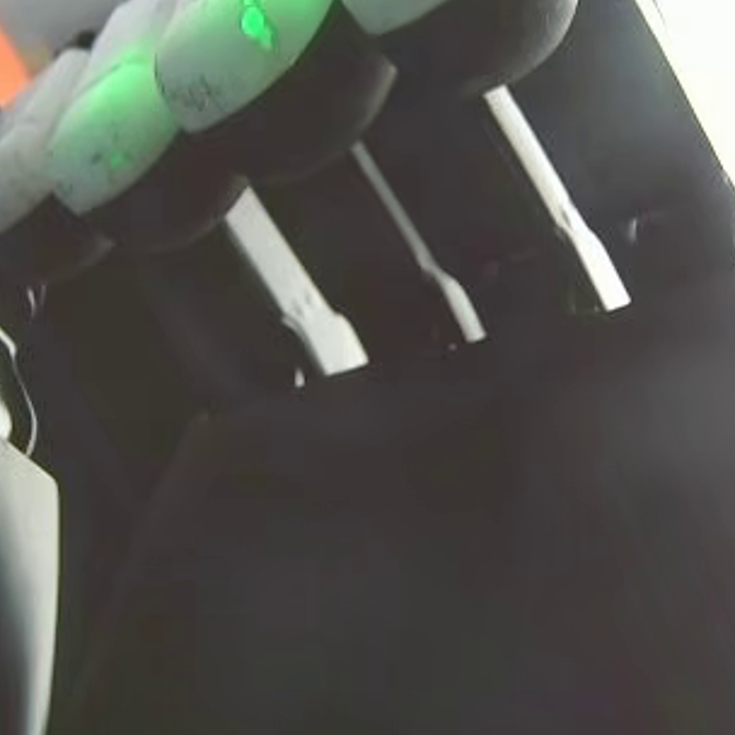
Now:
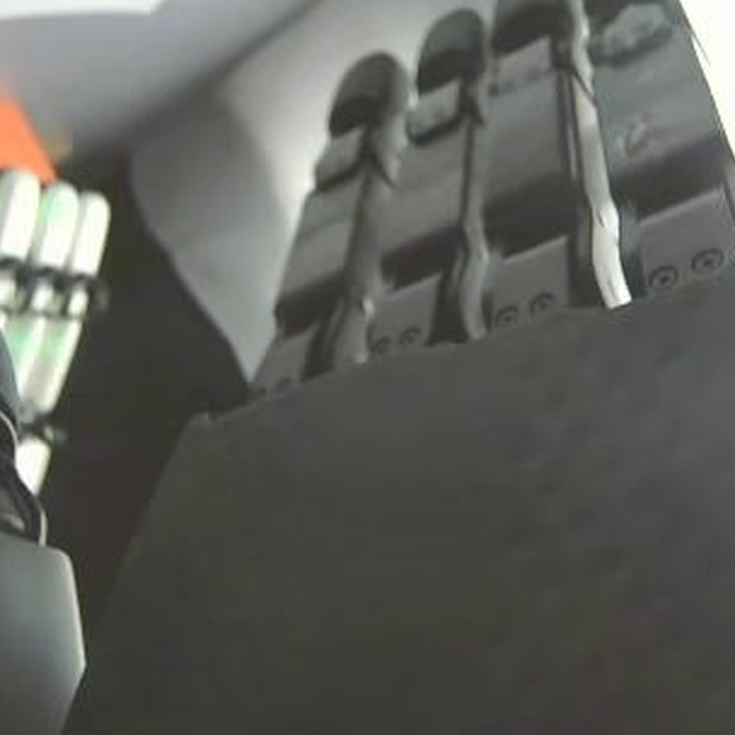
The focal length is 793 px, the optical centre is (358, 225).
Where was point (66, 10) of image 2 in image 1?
out of view
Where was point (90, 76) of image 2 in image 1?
out of view
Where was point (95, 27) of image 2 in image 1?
out of view
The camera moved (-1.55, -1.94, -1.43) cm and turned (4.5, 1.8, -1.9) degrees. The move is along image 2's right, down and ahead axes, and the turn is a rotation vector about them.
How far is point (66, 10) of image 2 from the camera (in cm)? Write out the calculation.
In image 1: out of view, so can't triangulate
Estimated depth ≈ 31.6 cm
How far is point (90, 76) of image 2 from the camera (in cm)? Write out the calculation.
In image 1: out of view, so can't triangulate
Estimated depth ≈ 40.7 cm
